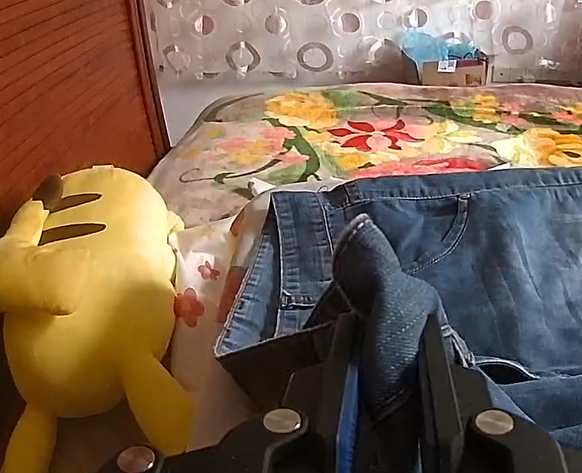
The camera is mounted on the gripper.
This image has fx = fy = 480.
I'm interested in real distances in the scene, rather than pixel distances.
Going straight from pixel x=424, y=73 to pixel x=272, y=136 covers 0.91 m.
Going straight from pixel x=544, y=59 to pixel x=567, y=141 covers 1.05 m.
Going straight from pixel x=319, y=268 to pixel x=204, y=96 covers 1.98 m.
